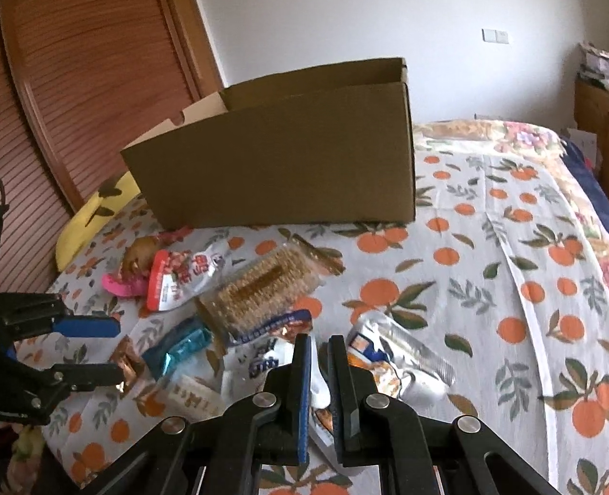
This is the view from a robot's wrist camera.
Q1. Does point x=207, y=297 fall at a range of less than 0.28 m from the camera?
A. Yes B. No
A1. A.

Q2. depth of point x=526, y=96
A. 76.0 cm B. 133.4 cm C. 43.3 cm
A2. B.

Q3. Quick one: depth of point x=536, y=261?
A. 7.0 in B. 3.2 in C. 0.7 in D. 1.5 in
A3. A.

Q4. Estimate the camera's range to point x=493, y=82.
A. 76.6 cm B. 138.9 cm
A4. B.

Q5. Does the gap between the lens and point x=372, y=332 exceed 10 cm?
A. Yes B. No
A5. A.

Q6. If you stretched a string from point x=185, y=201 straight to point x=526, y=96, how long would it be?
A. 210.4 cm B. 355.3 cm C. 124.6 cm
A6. A.

